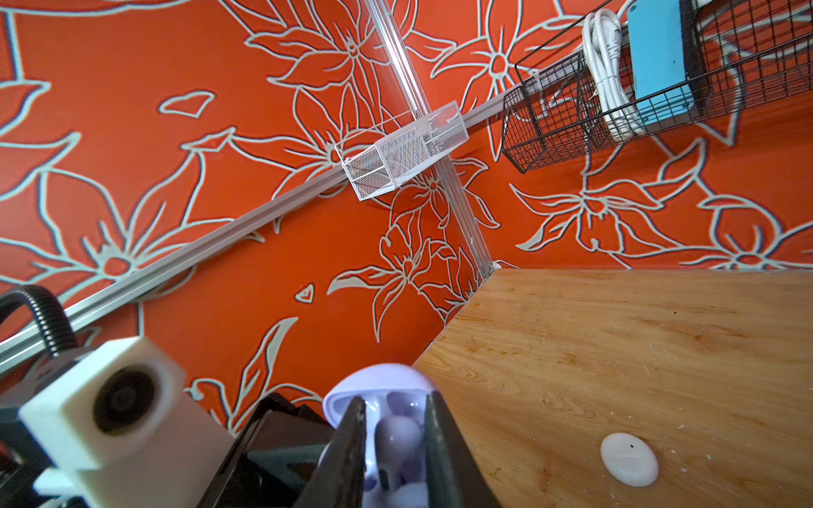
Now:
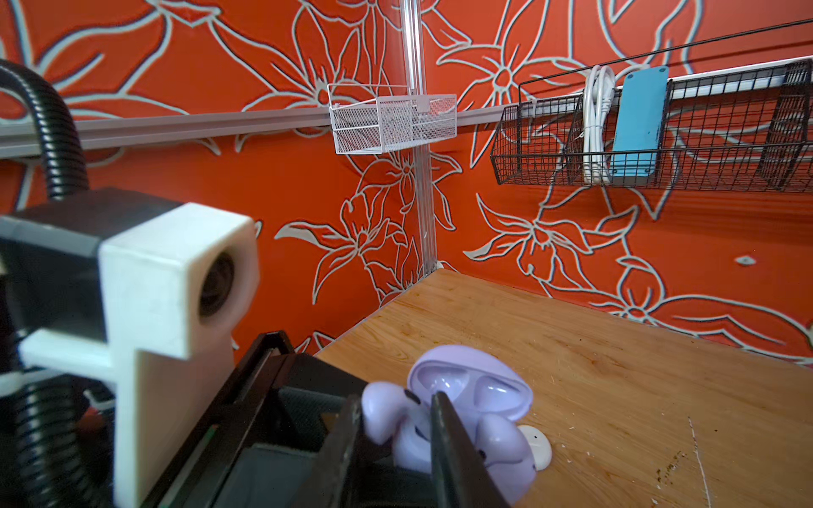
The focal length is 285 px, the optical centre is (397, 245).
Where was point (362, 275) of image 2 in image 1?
[418, 301]
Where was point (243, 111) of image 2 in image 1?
[273, 198]
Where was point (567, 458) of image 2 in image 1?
[680, 466]
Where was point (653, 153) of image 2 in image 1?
[683, 85]
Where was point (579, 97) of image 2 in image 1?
[582, 52]
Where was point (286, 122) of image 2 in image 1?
[309, 192]
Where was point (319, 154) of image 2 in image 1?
[346, 205]
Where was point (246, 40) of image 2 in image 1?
[260, 141]
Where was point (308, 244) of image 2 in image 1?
[358, 289]
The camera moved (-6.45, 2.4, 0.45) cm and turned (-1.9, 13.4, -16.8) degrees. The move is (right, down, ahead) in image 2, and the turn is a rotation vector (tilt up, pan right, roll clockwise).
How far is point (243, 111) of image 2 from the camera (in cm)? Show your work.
Same point in image 1: (273, 198)
Lens distortion: small
With the camera's turn undone = (273, 198) rotated by (1.9, -13.4, 16.8) degrees = (207, 131)
Shift in x = 207 − 243 = -36 px
Pixels from centre = 207 − 397 = -190 px
Depth = (focal length × move right − pixels from centre × move ahead) / shift = (285 × (-6.45) − (-190) × 0.45) / (-36) = (-1838.25 − (-85.5)) / (-36) = -1752.75 / (-36) = 48.7 cm
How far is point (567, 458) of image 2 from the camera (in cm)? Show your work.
Same point in image 1: (680, 466)
Lens distortion: small, but non-square pixels can throw off triangulation
Depth by eye ≈ 35.4 cm
